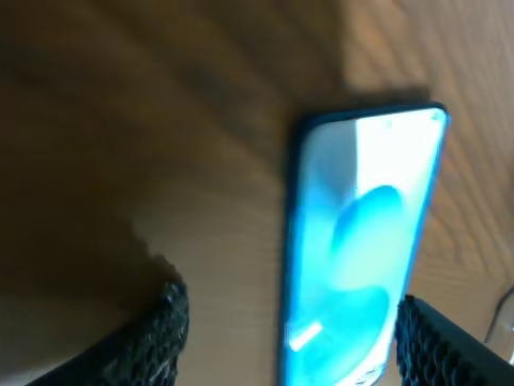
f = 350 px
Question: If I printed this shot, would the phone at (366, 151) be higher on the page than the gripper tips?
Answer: Yes.

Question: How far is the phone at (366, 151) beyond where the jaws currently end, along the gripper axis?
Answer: About 37 mm, forward only.

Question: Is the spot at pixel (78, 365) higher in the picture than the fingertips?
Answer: No.

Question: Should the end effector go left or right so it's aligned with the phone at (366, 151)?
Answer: I'm going with right.

